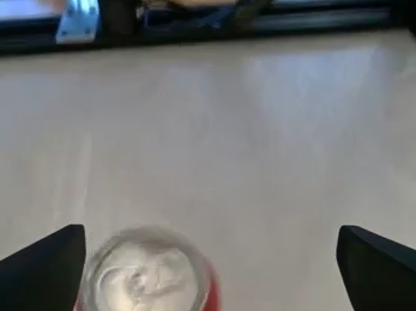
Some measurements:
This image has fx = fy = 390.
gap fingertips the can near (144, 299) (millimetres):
59
